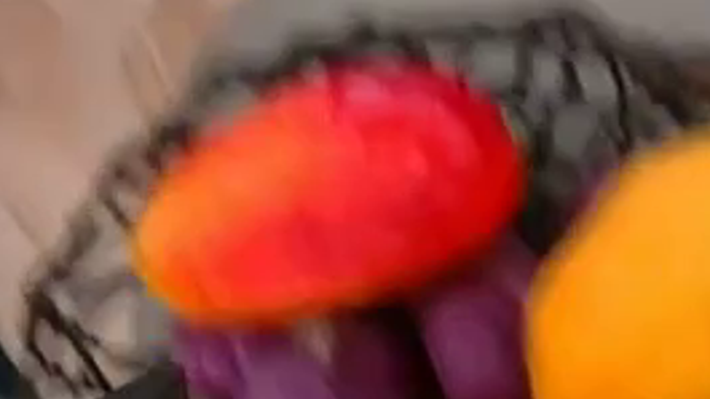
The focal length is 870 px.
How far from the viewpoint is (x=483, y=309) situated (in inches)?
8.48

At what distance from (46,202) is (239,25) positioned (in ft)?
0.452

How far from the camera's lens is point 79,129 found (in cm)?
41.5

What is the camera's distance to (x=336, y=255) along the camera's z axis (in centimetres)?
20.9

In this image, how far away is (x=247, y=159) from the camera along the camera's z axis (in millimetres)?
215

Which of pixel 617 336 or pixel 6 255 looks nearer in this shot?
pixel 617 336

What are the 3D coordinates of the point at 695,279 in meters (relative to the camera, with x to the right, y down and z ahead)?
(0.067, 0.016, 0.167)

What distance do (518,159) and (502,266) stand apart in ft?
0.099

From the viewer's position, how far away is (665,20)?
0.290 m

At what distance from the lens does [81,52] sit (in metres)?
0.412

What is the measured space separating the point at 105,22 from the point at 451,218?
0.256 meters

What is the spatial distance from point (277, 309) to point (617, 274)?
8.7 cm

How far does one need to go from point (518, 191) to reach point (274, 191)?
0.059 m

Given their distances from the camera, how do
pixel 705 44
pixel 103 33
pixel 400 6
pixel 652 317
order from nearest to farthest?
pixel 652 317, pixel 705 44, pixel 400 6, pixel 103 33

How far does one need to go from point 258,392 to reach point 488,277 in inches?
2.71

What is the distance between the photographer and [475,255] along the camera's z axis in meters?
0.222

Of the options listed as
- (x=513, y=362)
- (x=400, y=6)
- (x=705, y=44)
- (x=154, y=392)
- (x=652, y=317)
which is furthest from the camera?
(x=400, y=6)

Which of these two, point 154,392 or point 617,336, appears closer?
point 154,392

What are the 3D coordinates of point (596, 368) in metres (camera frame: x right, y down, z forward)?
(0.050, 0.035, 0.176)

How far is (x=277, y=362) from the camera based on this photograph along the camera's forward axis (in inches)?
9.10

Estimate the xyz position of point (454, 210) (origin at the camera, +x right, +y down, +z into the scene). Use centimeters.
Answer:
(2.3, 0.3, 20.3)

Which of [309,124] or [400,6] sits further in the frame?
[400,6]

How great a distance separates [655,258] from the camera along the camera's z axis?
0.563 ft
